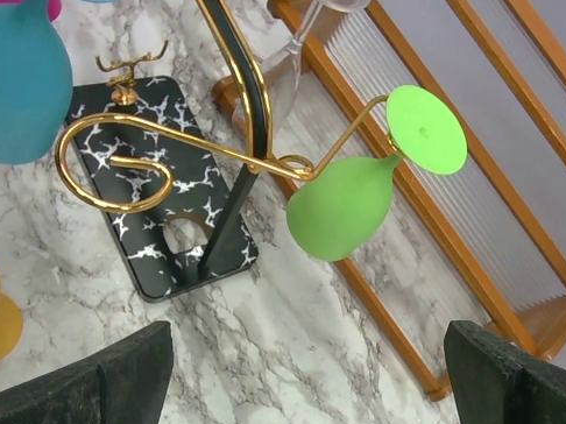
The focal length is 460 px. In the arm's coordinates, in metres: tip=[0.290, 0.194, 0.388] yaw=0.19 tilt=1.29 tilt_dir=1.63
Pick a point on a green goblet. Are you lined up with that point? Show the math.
Green goblet: pixel (337, 211)
Going straight down, the gripper lands at: (162, 413)
Offset right in the image ~ 0.102 m
Offset up in the image ~ 0.158 m
Image right, in the arm's axes = (cos(yaw), sin(yaw)) = (cos(0.19), sin(0.19)) = (0.982, 0.189)
Image up, in the arm's axes = (-sin(yaw), cos(yaw)) = (-0.189, 0.982)
Move = offset right * image right + offset up * image up = 0.102 * (0.982, 0.189) + 0.158 * (-0.189, 0.982) = (0.070, 0.174) m
Goal = tip + move = (0.290, 0.194) + (0.070, 0.174) = (0.360, 0.368) m
Distance to move = sqrt(0.070**2 + 0.174**2) = 0.188 m
Lined up (within 0.02 m)? 0.188 >= 0.02, so no
